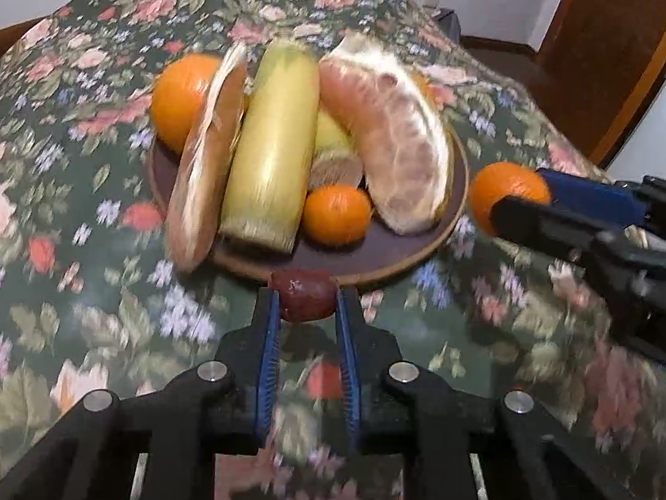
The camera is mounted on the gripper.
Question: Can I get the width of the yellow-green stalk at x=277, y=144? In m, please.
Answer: 0.04

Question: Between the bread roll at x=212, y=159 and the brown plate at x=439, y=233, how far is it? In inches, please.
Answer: 5

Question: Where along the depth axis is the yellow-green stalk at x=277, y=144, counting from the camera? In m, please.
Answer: 0.17

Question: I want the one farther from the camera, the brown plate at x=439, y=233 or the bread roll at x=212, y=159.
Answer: brown plate

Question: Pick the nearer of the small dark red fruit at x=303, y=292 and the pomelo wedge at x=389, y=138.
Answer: small dark red fruit

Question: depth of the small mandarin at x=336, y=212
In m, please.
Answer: 0.17

